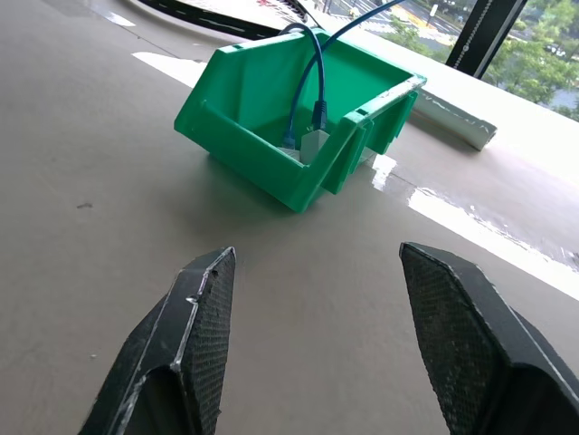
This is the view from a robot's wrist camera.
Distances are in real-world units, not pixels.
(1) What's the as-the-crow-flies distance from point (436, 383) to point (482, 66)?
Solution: roughly 34.0 in
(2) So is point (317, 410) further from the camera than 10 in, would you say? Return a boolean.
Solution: false
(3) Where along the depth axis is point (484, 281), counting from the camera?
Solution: roughly 2.9 in
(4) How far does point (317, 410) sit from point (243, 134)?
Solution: roughly 6.7 in
